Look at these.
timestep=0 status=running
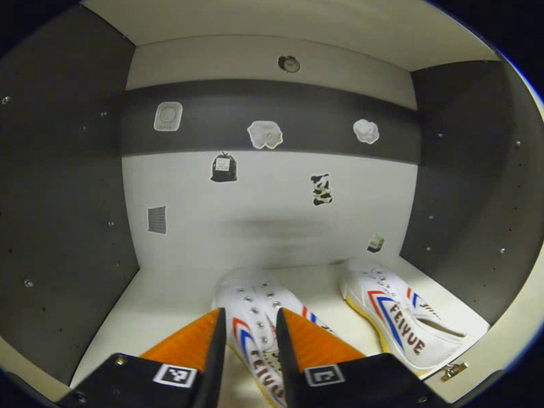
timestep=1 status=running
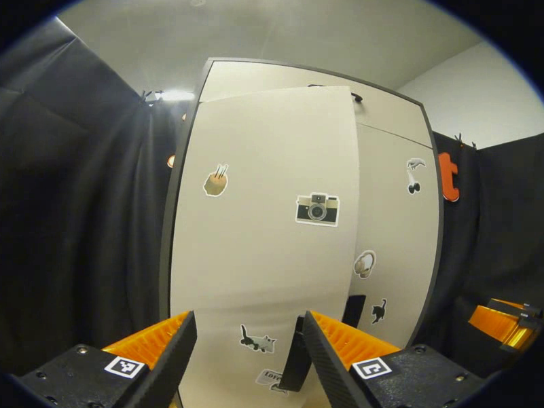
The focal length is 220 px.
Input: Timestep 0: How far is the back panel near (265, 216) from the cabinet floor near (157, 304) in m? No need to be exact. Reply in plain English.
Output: Approximately 0.20 m.
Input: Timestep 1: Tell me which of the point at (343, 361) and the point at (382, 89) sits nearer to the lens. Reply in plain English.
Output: The closer one is the point at (343, 361).
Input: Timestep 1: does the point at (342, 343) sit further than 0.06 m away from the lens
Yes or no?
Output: yes
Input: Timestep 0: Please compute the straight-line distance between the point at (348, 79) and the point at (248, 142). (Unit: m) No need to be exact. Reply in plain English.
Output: Just about 0.20 m.
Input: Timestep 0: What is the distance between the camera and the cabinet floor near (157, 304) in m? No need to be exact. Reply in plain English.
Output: Maybe 0.22 m.
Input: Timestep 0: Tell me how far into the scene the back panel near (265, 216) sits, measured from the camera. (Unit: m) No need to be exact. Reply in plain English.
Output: The camera is 0.31 m from the back panel near (265, 216).
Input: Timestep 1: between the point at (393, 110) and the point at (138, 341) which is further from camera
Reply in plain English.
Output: It would be the point at (393, 110).
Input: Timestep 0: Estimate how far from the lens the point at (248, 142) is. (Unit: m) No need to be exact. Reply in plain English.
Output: It's about 0.27 m away.
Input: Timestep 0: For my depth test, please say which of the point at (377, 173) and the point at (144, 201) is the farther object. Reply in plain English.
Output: The farther one is the point at (377, 173).
